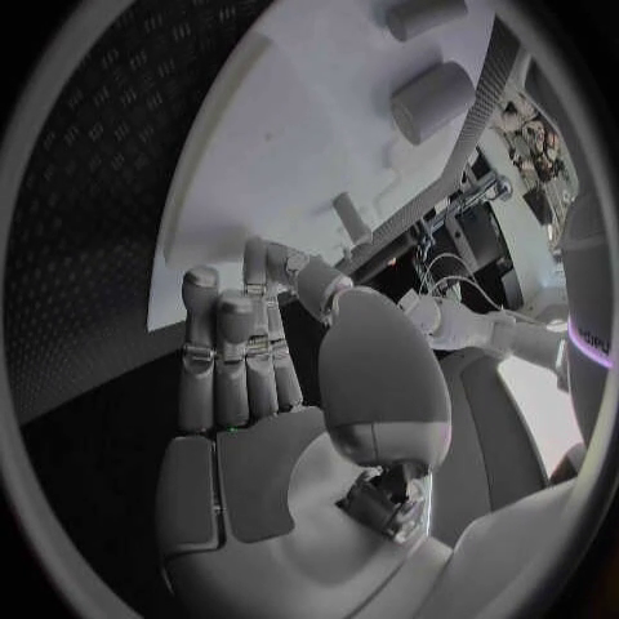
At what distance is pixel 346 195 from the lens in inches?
5.24

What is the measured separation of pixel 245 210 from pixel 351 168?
8.7cm

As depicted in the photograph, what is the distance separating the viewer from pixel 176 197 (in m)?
0.063

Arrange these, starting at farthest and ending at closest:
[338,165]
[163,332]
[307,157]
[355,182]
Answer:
[163,332]
[355,182]
[338,165]
[307,157]

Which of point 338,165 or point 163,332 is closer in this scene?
point 338,165

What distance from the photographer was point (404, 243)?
48.02 inches

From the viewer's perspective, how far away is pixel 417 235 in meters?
1.149

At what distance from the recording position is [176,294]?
13.1cm

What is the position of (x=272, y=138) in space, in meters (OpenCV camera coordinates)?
(-0.014, -0.058, 0.060)

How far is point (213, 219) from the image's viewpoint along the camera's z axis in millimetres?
80

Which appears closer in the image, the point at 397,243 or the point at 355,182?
the point at 355,182

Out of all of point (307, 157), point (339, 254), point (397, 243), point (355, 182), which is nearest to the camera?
point (307, 157)

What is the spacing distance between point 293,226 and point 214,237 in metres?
0.069

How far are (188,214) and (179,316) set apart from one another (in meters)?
0.141

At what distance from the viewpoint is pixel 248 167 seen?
0.217ft

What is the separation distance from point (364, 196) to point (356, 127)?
104 mm

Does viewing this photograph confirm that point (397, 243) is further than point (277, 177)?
Yes

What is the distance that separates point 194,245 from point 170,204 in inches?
0.93

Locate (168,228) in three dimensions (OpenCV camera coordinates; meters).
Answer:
(-0.073, -0.034, 0.072)

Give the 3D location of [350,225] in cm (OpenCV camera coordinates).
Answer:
(3.7, -5.4, 13.3)

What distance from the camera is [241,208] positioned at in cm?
8.7

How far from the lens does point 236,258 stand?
12.9 centimetres

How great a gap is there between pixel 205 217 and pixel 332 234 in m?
0.170
